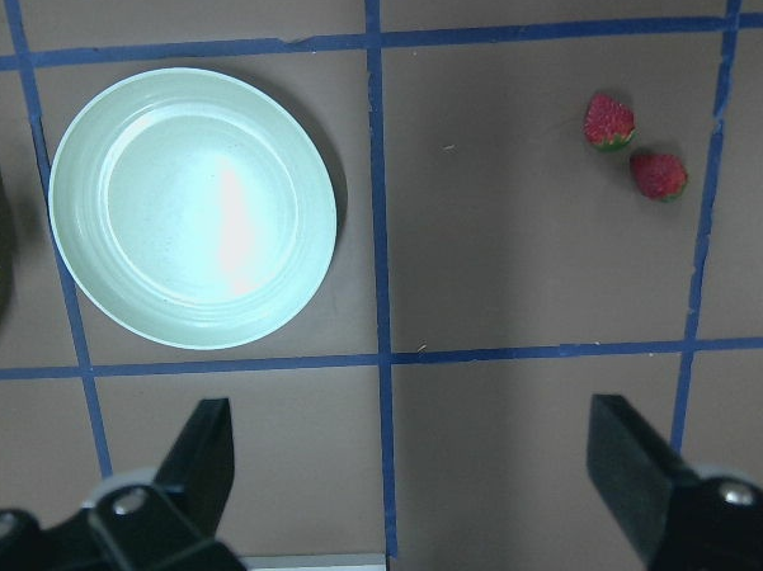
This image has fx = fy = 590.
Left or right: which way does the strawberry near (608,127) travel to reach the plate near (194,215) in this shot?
Left
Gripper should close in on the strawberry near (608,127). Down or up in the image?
Up
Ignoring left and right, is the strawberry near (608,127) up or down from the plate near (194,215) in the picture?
Up
